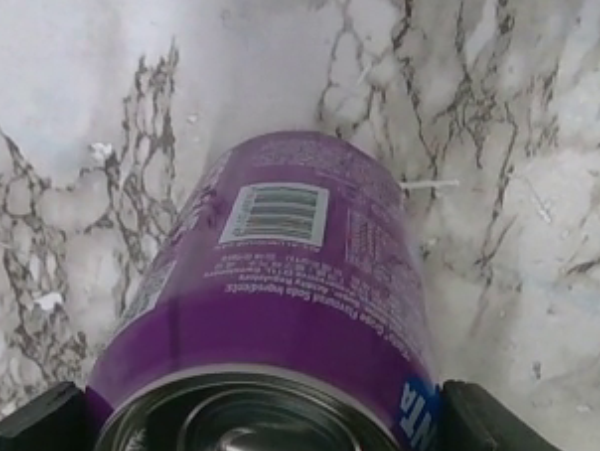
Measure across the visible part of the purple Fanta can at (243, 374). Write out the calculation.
True span ≈ 5.8 cm
Edges: (92, 377), (431, 371)
Span in the image = √((431 - 92)² + (377 - 371)²) = 339 px
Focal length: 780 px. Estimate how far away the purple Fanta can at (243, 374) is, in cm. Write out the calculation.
Depth = focal length · true span / span in the image = 780 · 5.8 / 339 = 13.3 cm
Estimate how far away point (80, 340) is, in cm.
25.9
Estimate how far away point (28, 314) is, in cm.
25.5
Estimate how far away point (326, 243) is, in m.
0.148
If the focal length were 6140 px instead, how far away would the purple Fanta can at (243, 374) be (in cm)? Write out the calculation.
Depth = focal length · true span / span in the image = 6140 · 5.8 / 339 = 105.1 cm
